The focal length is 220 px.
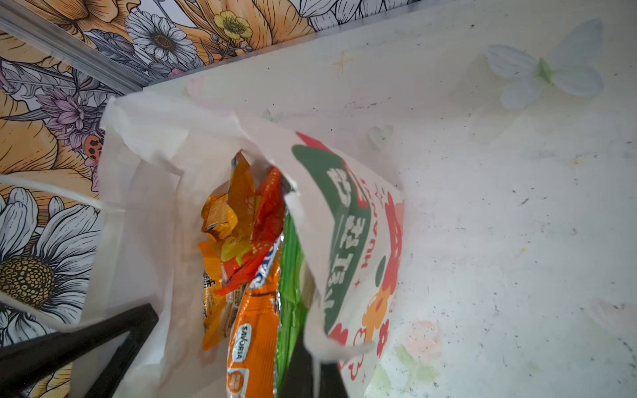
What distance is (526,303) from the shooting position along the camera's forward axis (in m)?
0.243

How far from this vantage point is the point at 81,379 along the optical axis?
0.411 feet

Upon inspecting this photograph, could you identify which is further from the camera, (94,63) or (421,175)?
(94,63)

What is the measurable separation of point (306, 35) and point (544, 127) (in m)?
0.378

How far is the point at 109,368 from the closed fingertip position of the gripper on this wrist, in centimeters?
13.3

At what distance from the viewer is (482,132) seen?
0.274 metres

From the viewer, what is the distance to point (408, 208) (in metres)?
0.297

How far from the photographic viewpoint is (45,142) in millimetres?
450

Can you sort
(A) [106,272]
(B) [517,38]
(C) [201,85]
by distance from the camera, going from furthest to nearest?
(C) [201,85] → (B) [517,38] → (A) [106,272]

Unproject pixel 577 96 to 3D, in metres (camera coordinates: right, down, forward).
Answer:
(0.289, -0.117, 0.244)

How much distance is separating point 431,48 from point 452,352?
0.369 meters

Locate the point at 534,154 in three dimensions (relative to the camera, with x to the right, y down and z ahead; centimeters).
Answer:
(25.2, -6.1, 25.3)

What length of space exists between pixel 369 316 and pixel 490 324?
190 millimetres

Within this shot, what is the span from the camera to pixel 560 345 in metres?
0.229

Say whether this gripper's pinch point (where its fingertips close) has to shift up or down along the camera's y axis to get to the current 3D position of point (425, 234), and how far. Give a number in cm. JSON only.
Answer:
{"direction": "up", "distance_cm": 2.1}

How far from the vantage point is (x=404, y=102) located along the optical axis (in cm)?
31.4

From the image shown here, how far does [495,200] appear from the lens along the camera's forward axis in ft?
0.862

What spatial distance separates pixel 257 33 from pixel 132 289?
0.451 meters

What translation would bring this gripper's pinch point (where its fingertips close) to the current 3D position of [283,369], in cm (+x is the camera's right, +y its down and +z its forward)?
(-1.2, 1.9, 1.1)

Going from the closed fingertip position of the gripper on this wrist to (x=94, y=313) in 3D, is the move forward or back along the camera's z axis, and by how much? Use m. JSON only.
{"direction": "forward", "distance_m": 0.038}

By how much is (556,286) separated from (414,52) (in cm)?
31.7

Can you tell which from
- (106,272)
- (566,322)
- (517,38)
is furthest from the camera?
(517,38)

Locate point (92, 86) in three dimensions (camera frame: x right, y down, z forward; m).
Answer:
(-0.505, -0.270, 0.515)

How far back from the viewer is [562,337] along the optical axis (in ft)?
0.751

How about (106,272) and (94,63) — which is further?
(94,63)

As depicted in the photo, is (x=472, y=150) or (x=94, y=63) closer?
(x=472, y=150)

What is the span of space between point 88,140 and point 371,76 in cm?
62.5
